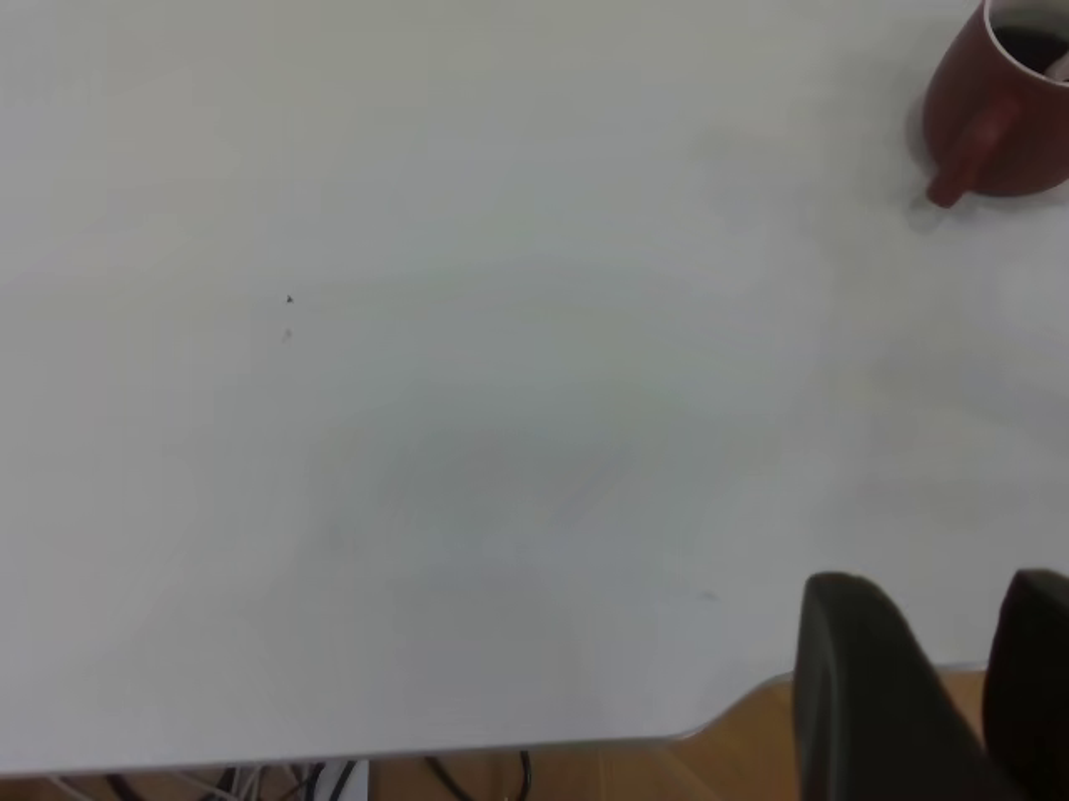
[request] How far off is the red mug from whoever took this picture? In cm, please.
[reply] 51.1 centimeters.
